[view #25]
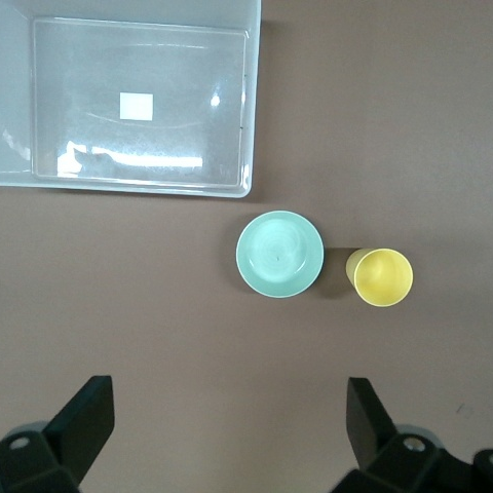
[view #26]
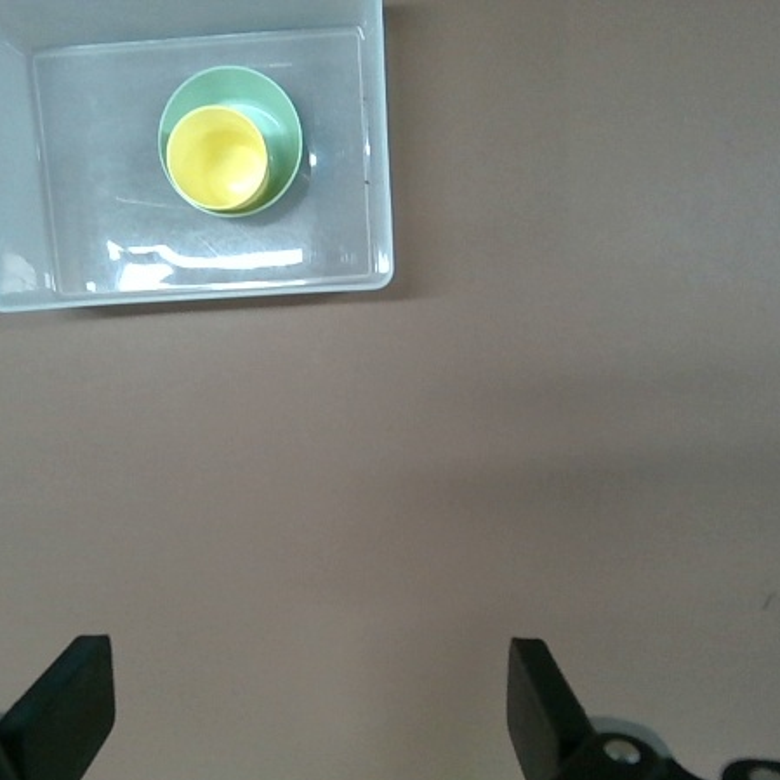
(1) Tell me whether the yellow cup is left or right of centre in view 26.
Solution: Left.
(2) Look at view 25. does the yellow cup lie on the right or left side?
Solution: Right.
